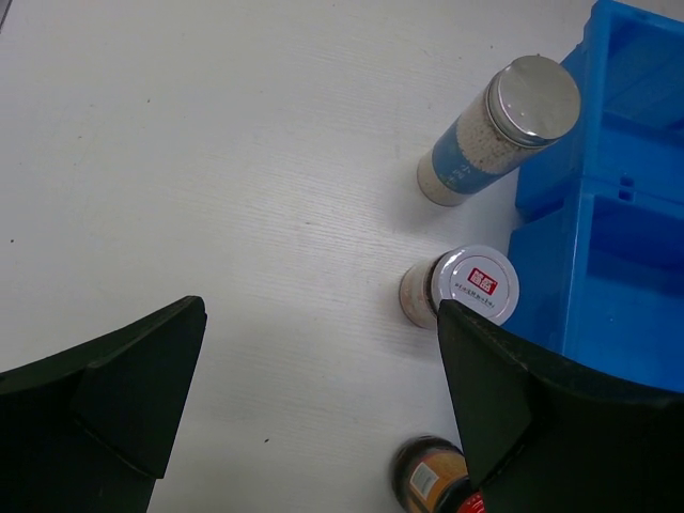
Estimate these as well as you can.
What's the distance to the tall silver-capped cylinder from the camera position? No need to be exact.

0.26 m

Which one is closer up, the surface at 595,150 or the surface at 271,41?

the surface at 595,150

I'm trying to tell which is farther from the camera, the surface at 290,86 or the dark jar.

the surface at 290,86

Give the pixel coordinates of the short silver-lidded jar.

470,286

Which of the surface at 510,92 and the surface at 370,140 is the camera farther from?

the surface at 370,140

